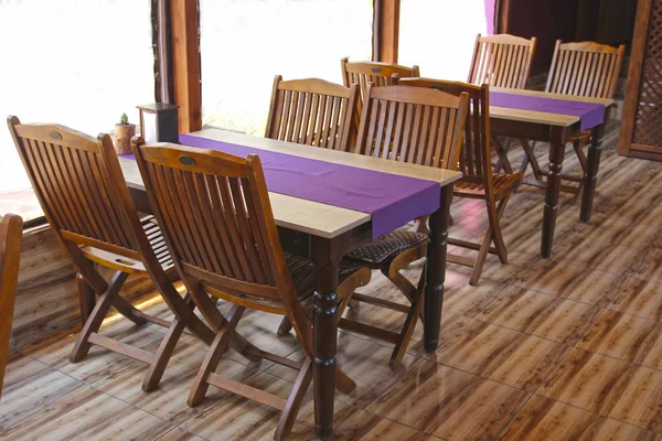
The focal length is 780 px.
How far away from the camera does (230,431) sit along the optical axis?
282 centimetres

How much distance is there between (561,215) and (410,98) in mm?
2122

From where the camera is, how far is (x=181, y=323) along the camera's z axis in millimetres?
3109

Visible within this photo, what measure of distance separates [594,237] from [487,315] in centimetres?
140

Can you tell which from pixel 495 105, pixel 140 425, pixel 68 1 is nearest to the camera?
pixel 140 425

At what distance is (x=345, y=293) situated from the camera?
2.80 meters

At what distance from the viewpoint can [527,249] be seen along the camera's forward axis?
15.1 ft

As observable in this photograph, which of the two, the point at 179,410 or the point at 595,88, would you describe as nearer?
the point at 179,410

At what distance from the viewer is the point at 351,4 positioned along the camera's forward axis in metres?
5.62

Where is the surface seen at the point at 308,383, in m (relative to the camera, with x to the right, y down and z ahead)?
(-0.08, 0.59, 2.85)

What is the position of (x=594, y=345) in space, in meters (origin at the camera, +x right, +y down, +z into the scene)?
(1.17, 0.56, 3.47)

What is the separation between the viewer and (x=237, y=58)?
458 cm

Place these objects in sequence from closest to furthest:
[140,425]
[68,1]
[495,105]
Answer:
[140,425], [68,1], [495,105]

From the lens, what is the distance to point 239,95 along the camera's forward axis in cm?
466

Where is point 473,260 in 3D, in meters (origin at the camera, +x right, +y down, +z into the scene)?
(0.77, 0.22, 4.23)

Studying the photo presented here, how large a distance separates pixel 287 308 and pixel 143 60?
199 cm

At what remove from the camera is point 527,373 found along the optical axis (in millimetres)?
3238

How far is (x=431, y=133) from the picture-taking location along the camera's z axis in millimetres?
3451

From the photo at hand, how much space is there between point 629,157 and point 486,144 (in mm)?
3392

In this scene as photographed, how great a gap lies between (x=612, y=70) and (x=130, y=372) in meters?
3.76

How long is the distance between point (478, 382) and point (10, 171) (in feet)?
7.27

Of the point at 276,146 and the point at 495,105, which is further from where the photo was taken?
the point at 495,105
